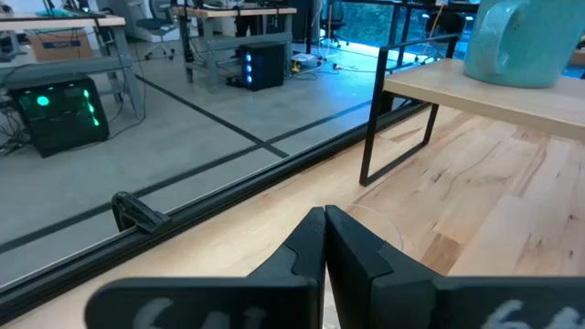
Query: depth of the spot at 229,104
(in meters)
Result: 3.064
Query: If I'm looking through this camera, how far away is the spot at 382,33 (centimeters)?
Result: 494.7
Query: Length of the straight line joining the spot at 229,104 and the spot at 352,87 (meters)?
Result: 1.577
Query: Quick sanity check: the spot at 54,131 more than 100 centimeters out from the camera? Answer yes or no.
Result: yes
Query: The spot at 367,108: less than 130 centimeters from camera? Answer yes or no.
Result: no
